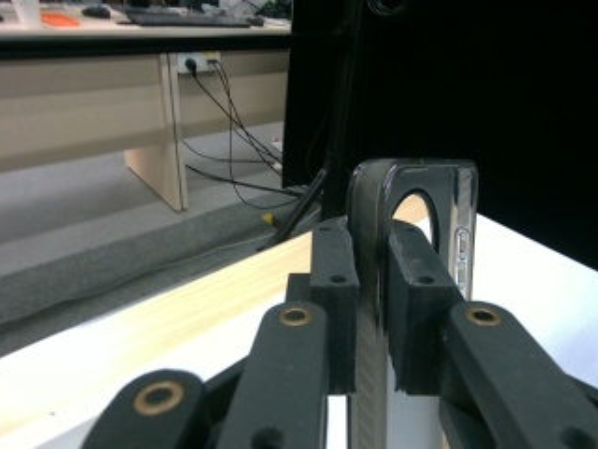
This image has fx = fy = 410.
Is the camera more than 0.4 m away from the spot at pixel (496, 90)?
yes
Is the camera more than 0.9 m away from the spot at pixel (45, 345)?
no
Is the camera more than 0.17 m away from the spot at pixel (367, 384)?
no
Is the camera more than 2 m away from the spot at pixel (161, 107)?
no
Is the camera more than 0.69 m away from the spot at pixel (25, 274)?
yes
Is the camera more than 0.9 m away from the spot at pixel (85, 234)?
yes
